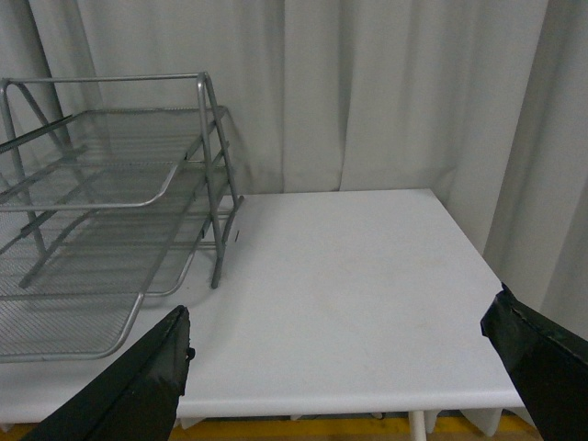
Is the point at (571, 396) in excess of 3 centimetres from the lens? Yep.
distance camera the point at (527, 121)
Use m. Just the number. 0.654
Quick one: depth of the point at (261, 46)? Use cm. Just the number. 60.8
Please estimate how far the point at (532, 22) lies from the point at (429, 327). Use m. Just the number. 0.484
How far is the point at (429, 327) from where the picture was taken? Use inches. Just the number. 17.3
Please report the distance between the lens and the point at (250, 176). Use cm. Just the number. 73.9
